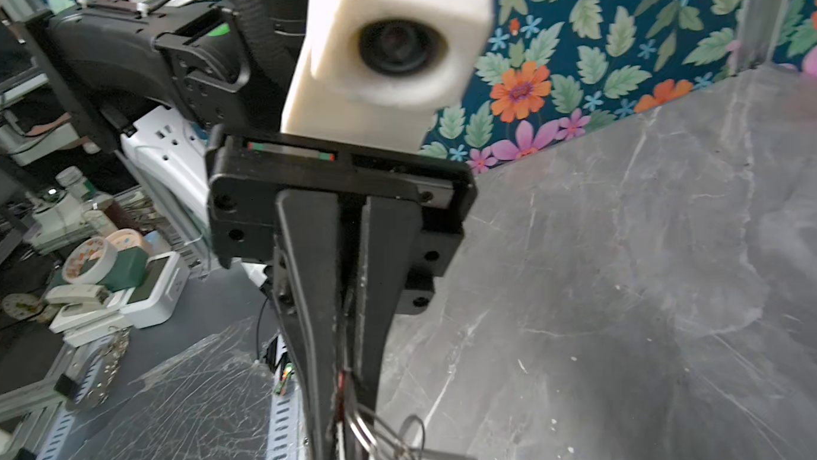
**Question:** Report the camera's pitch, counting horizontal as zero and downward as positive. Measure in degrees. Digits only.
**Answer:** 37

